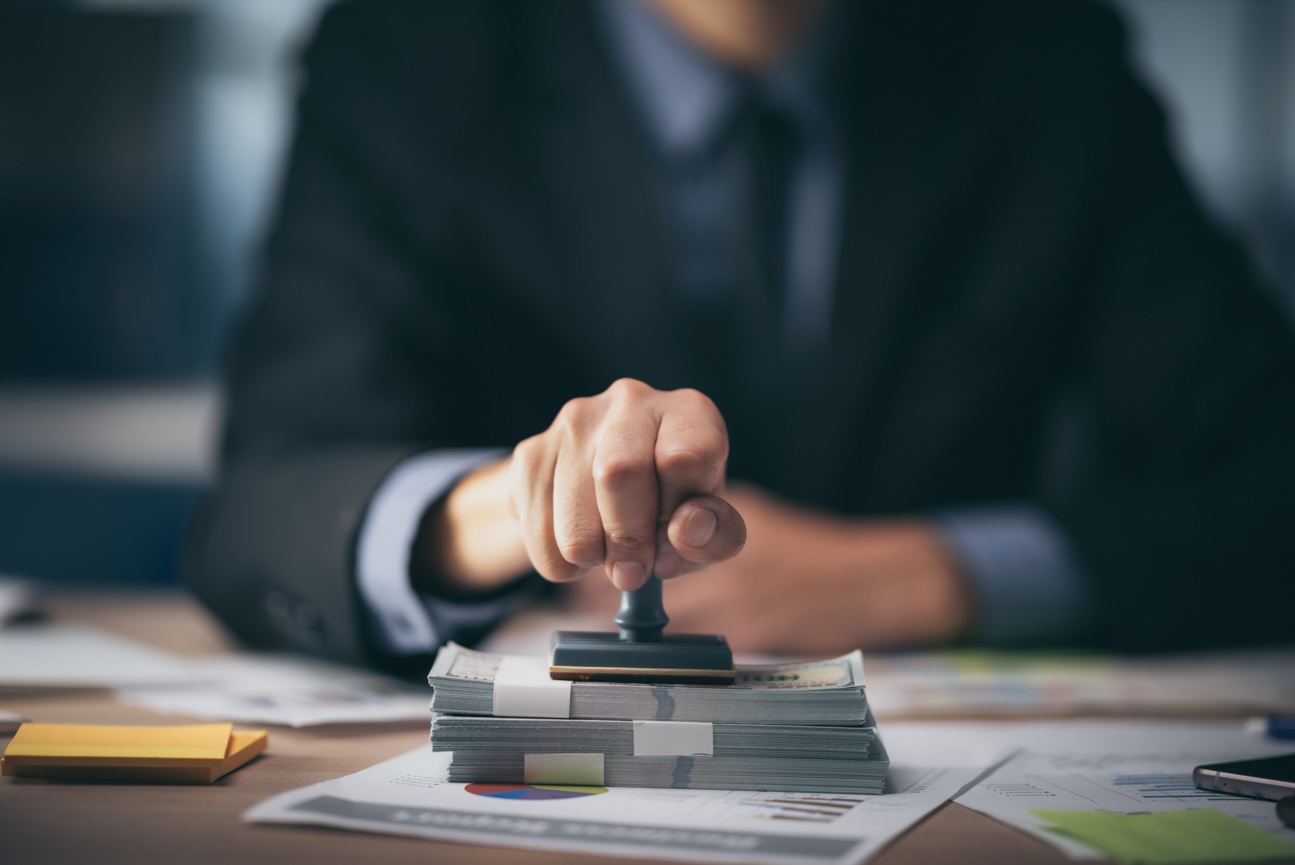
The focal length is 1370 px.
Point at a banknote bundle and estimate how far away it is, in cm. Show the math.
Location: (657, 729)
Endpoints: (435, 717), (878, 737)
Size in the image = sqrt((878 - 435)^2 + (737 - 717)^2) = 443 px
Physical size ≈ 15.6 cm
Depth = focal length * physical size / size in the image = 1370 * 15.6 / 443 = 48.2 cm
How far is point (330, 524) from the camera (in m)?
0.657
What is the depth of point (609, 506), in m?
0.470
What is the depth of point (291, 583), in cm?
67.3
